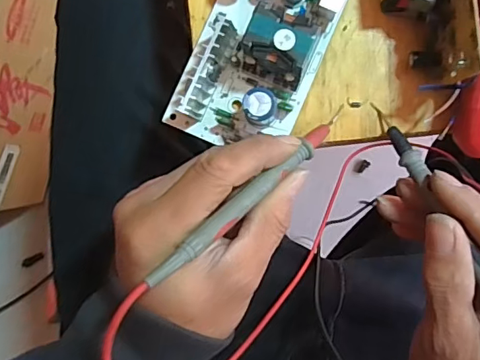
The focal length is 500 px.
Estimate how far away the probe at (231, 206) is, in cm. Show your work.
Endpoints: (146, 286), (310, 142)
True span: about 11.3 cm
Apparent span = sqrt((310 - 146)^2 + (286 - 142)^2) = 218 px
Depth = focal length * true span / apparent span = 500 * 11.3 / 218 = 25.9 cm
